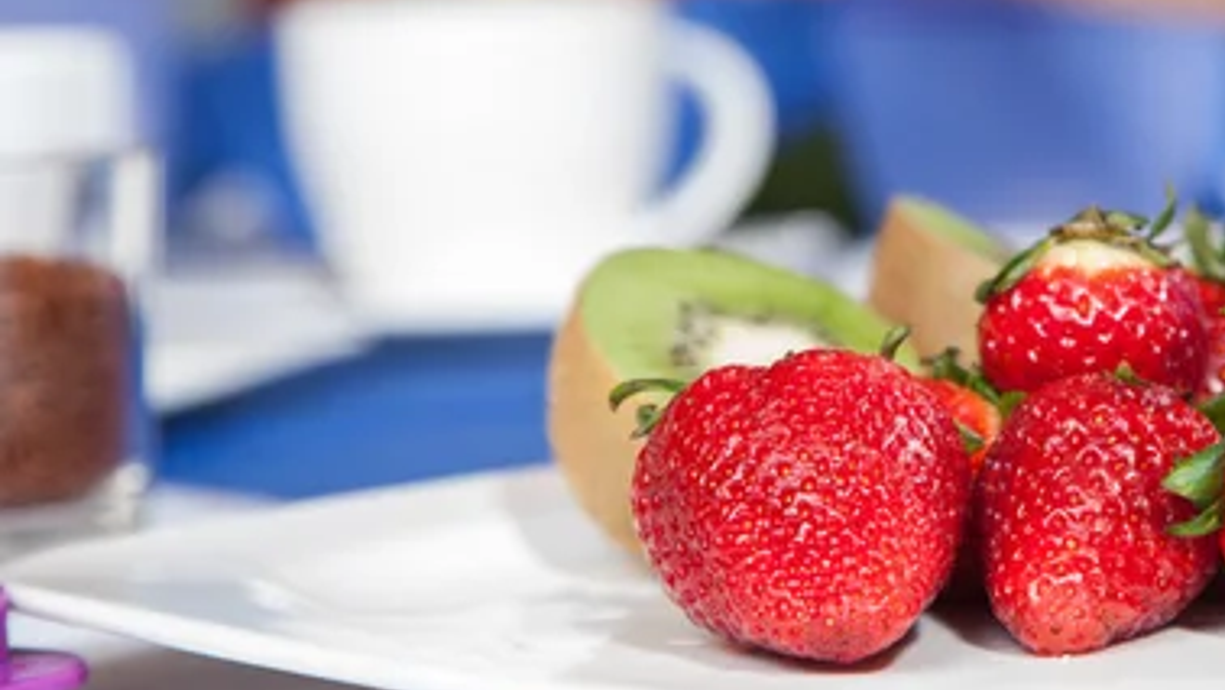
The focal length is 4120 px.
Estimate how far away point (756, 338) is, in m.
0.541
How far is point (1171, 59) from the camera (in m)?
0.947
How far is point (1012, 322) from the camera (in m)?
0.510
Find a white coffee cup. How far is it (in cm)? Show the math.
Location: (503, 137)
Edges: (290, 150), (769, 124)
Size in the image = √((769 - 290)² + (150 - 124)²) = 480 px
Actual size ≈ 9.4 cm
Distance from the camera = focal length · actual size / size in the image = 4120 · 9.4 / 480 = 80.7 cm
